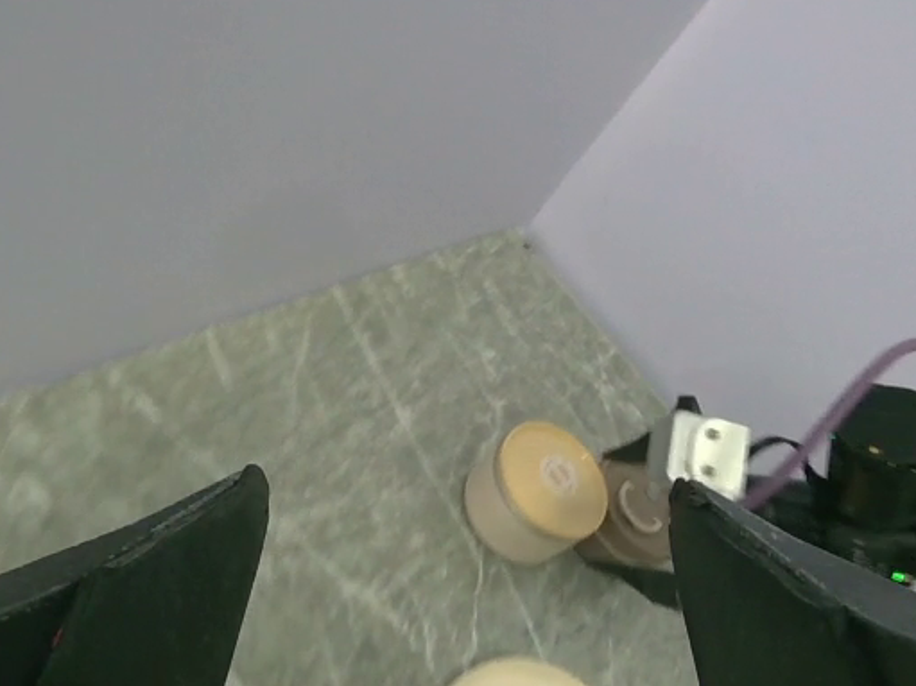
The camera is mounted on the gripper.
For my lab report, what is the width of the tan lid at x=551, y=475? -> 0.113 metres
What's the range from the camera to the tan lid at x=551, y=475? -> 0.630 metres
